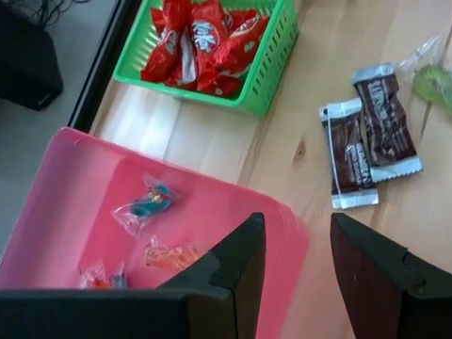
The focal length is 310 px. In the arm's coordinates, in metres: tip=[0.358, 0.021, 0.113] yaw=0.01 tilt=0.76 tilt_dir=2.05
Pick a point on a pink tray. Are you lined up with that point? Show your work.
Pink tray: pixel (62, 226)
Spot straight below the gripper: (353, 246)
Error right in the image: about -0.284 m
Error up in the image: about 0.026 m
Image right, in the arm's axes = (cos(yaw), sin(yaw)) = (cos(0.01), sin(0.01)) = (1.000, 0.010)
Image up, in the arm's axes = (-sin(yaw), cos(yaw)) = (-0.010, 1.000)
Move = error right * image right + error up * image up = -0.284 * (1.000, 0.010) + 0.026 * (-0.010, 1.000) = (-0.284, 0.023) m
Target = tip + move = (0.358, 0.021) + (-0.284, 0.023) = (0.074, 0.044) m
Length of the move = sqrt((-0.284)^2 + 0.023^2) = 0.285 m
Lined up (within 0.02 m)? 0.285 >= 0.02, so no
